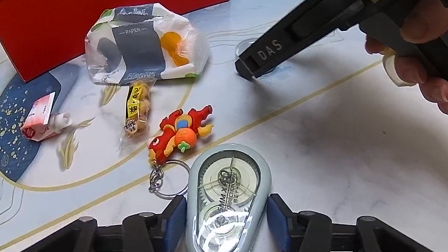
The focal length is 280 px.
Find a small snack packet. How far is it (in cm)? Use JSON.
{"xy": [136, 111], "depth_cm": 19.9}
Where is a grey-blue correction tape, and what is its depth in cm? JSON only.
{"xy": [228, 184], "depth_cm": 16.0}
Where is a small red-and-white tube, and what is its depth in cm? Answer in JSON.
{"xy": [41, 118], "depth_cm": 18.9}
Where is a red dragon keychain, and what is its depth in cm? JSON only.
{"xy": [182, 135], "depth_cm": 18.7}
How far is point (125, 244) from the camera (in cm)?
7.8
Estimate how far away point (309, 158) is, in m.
0.19
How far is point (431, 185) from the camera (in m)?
0.17
